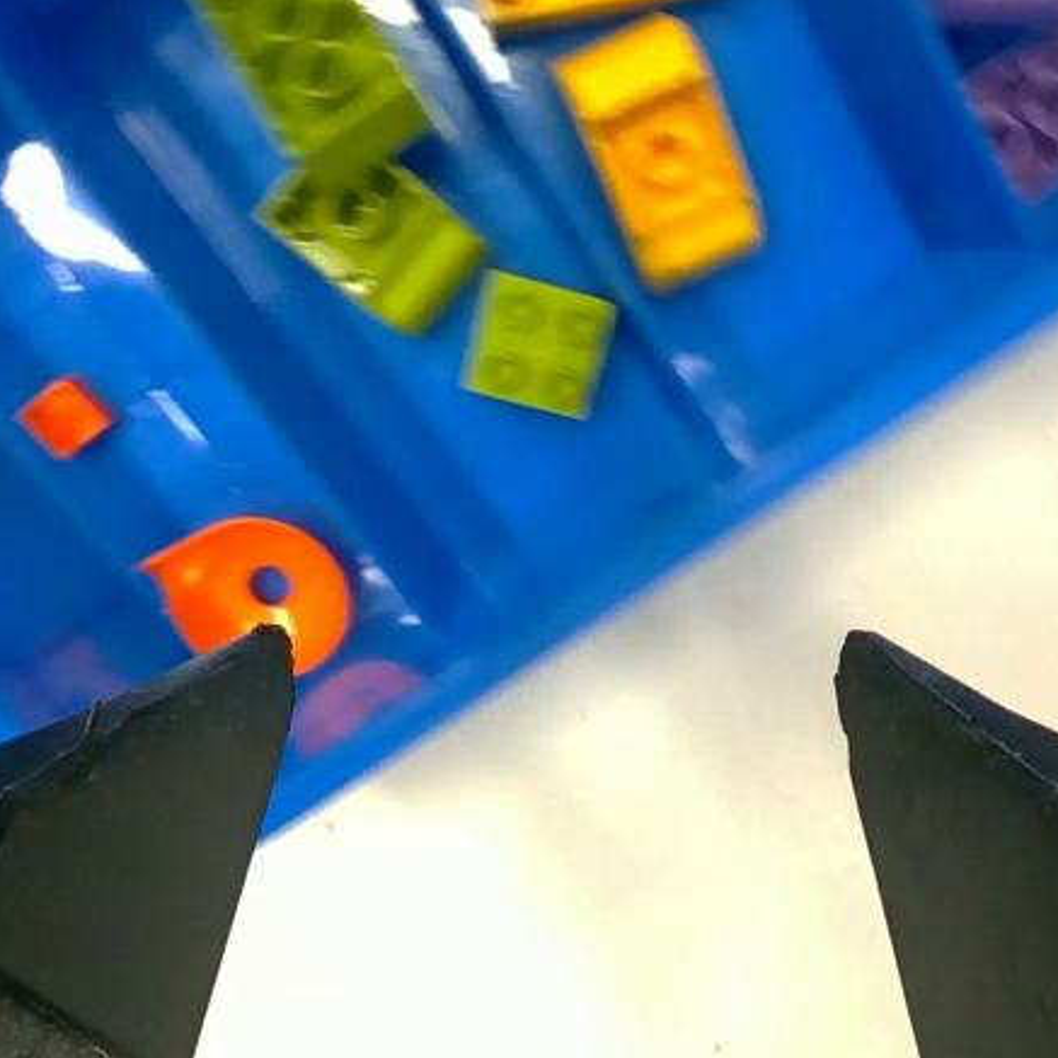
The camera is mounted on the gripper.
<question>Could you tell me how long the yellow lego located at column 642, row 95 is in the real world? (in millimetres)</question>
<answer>It measures roughly 61 mm.</answer>
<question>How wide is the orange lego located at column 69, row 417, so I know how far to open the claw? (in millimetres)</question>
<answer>It's about 20 mm across.</answer>
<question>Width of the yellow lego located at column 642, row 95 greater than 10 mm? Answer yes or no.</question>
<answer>Yes</answer>
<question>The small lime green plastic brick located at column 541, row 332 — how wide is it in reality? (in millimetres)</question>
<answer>Maybe 34 mm.</answer>
